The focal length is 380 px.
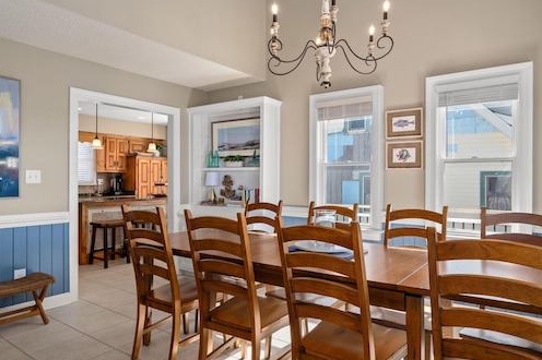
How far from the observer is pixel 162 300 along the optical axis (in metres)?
2.59

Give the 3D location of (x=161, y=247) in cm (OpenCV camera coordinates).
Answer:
(-73, 44, 255)

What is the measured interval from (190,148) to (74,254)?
1916 mm

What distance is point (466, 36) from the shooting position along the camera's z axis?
341cm

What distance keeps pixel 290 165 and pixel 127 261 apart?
3.05m

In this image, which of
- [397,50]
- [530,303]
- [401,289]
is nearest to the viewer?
[530,303]

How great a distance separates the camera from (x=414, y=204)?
3695 millimetres

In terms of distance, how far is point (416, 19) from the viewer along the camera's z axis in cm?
366

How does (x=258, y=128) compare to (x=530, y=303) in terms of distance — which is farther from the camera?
(x=258, y=128)

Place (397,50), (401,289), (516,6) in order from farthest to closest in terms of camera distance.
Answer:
(397,50), (516,6), (401,289)

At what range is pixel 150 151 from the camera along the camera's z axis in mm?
8660

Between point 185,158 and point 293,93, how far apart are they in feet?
5.72

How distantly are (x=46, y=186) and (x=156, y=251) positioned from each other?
2034mm

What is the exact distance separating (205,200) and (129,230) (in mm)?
2764

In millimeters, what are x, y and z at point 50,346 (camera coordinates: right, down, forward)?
(-1686, 1274, 2963)

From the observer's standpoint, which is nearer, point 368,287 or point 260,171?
point 368,287

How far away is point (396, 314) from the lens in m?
2.36

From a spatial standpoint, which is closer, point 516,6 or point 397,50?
point 516,6

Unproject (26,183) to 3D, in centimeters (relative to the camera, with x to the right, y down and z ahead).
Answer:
(-231, 3, 364)

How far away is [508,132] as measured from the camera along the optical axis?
10.8 feet

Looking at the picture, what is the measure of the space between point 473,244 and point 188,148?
4.31 m

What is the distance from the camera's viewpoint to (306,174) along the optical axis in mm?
4428

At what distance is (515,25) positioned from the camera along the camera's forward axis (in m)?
3.17
